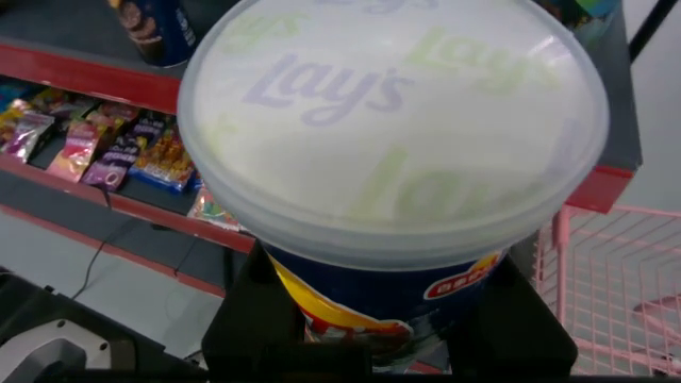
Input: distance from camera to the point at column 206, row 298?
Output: I'd estimate 116.2 cm.
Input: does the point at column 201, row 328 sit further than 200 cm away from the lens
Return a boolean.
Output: False
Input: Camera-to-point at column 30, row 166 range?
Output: Roughly 90.4 cm.
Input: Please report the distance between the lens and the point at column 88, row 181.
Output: Estimated at 84.0 cm.
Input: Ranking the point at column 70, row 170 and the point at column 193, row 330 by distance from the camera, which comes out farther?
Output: Probably the point at column 193, row 330.
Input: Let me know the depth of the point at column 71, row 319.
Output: That's 37.2 cm.
